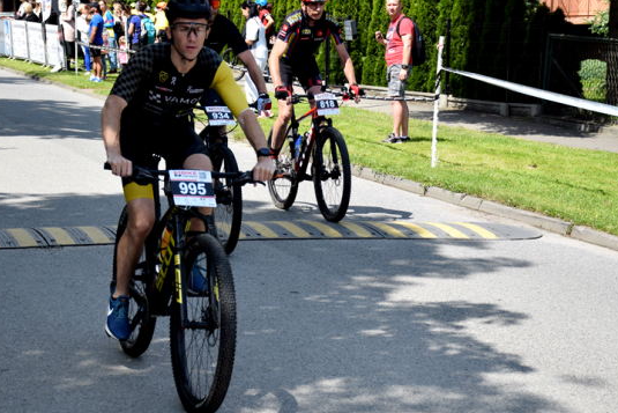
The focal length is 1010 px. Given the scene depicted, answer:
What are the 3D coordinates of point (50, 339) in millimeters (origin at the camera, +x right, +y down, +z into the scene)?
(-1518, 779, 5859)

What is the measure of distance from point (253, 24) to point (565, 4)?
61.3 feet

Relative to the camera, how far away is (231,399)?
5040 millimetres

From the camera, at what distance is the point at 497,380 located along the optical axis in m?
5.46

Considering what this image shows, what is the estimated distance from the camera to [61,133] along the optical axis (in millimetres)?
15574

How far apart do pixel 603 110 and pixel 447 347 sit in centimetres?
529

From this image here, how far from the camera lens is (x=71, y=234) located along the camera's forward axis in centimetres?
854

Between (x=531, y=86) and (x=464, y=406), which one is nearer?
(x=464, y=406)

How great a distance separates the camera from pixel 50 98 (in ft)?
69.5

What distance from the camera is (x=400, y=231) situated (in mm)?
9214

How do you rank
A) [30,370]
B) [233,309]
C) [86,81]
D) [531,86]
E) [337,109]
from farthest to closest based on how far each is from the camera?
[86,81] → [531,86] → [337,109] → [30,370] → [233,309]

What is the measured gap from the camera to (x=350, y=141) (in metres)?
14.8

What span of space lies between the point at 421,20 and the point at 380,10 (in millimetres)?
2080

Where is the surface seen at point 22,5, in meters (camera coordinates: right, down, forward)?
(-9.98, -7.00, 35.03)

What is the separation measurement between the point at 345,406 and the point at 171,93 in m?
1.81

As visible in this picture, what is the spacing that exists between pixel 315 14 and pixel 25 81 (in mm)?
17519

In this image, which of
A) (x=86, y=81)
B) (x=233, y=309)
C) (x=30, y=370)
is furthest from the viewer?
(x=86, y=81)

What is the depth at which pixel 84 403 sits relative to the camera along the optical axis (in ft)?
16.1

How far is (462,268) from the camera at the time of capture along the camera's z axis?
8001 millimetres

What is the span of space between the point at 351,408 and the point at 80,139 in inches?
427

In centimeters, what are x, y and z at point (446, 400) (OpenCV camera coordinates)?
(69, 98, 511)
